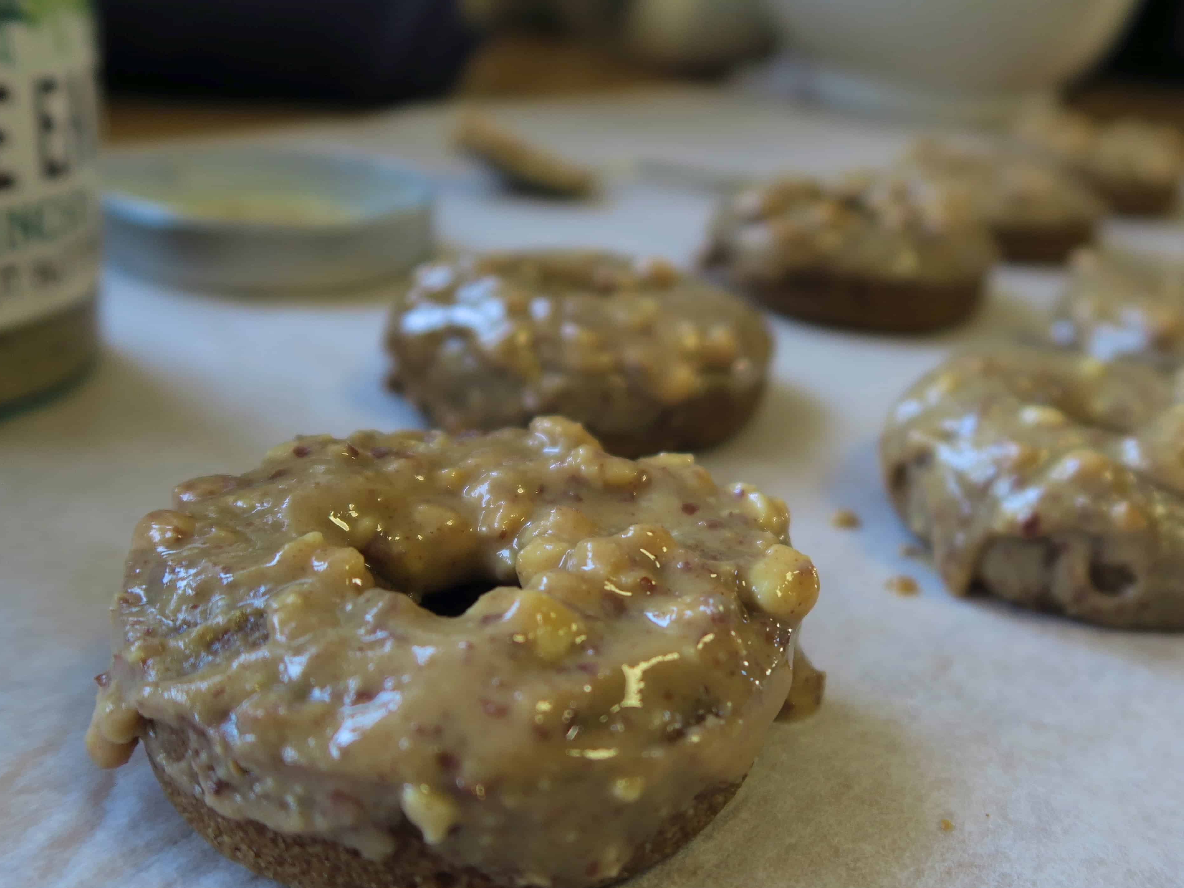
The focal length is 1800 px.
I need the actual distance from pixel (285, 615) to the baked doughnut ring @ (446, 688), not the on-screen one. Reply in plain English.
The distance of pixel (285, 615) from the baked doughnut ring @ (446, 688) is about 0.8 inches.
From the camera, how far is the baked doughnut ring @ (446, 688)? Reply in plain English.
The baked doughnut ring @ (446, 688) has a depth from the camera of 7.0 inches.
Less than 10 inches between the lens and pixel (314, 777)?
Yes.
What's the depth of pixel (285, 615) in this frame? Reply in plain English.
Measured from the camera, pixel (285, 615) is 7.4 inches away.
Estimate how far pixel (314, 777) lies from pixel (743, 613) in the physical scene. Reply in plain English.
The 3D distance between pixel (743, 613) and pixel (314, 777) comes to 1.9 inches.
